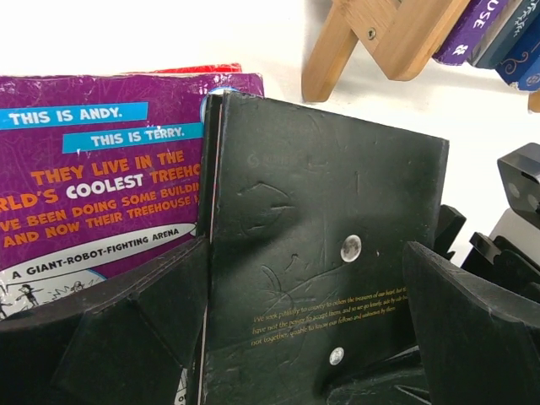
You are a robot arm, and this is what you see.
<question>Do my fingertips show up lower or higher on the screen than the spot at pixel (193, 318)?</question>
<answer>In the picture, the fingertips appear higher than the spot at pixel (193, 318).</answer>
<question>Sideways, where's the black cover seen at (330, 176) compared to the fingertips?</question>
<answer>That's 1.0 cm right.</answer>
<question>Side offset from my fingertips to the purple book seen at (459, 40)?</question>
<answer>It's 8.1 cm right.</answer>
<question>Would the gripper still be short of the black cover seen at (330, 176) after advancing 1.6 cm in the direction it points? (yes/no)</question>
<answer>yes</answer>
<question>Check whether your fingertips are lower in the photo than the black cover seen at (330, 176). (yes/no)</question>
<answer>Yes.</answer>
